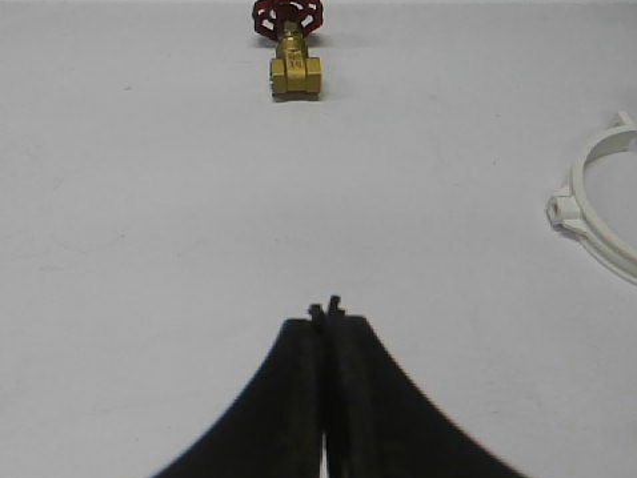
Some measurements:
- Let me know the depth of pixel column 180, row 181. In inches, please. A rough figure will do. Leave out the unit.
= 16
- How far away from the viewer does pixel column 101, row 156 sit? In inches, please. A rough figure will do. Leave out the unit.
= 16
- Pixel column 7, row 346 closer than 24 in to the lens? Reply YES or NO.
= YES
- In this picture, how far from the camera is pixel column 244, row 434? In inches, please. A rough figure will do. Leave out the unit.
= 3
- From the camera, how far is pixel column 588, row 173? In inches, please. A rough figure will do. Leave out the unit.
= 17
